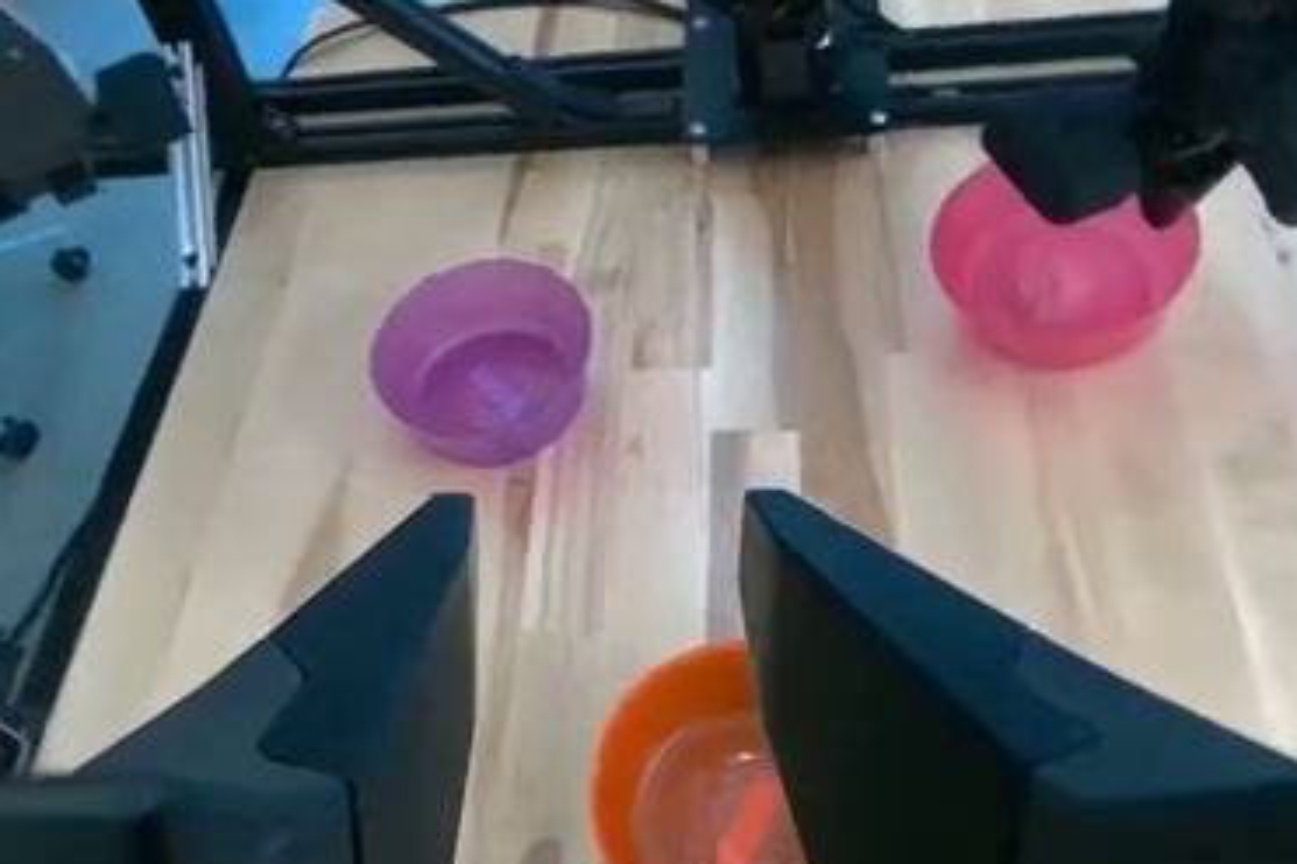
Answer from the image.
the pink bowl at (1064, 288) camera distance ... 58.7 centimetres
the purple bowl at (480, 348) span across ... 11.8 centimetres
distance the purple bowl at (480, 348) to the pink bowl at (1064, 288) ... 31.3 centimetres
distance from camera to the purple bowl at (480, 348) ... 65.0 centimetres
